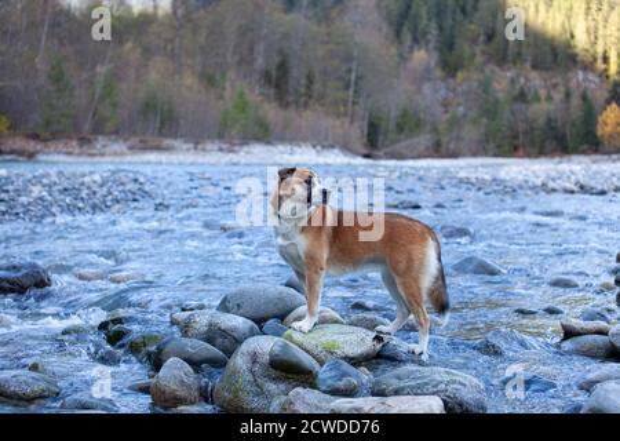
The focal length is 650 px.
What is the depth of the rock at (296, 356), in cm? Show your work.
Edges: (270, 348), (317, 372)
Real size ≈ 38.9 cm
Size in the image = √((317 - 270)² + (372 - 348)²) = 53 px
Distance = focal length × real size / size in the image = 650 × 38.9 / 53 = 477.1 cm
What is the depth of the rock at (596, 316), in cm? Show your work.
Edges: (579, 315), (609, 318)
Real size ≈ 30.7 cm
Size in the image = √((609 - 579)² + (318 - 315)²) = 30 px
Distance = focal length × real size / size in the image = 650 × 30.7 / 30 = 665.2 cm
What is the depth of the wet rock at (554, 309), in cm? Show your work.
Edges: (542, 310), (563, 310)
Real size ≈ 22.4 cm
Size in the image = 563 - 542 = 21 px
Distance = focal length × real size / size in the image = 650 × 22.4 / 21 = 693.3 cm
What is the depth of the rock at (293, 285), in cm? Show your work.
Edges: (284, 283), (304, 292)
Real size ≈ 27.0 cm
Size in the image = √((304 - 284)² + (292 - 283)²) = 22 px
Distance = focal length × real size / size in the image = 650 × 27.0 / 22 = 797.7 cm
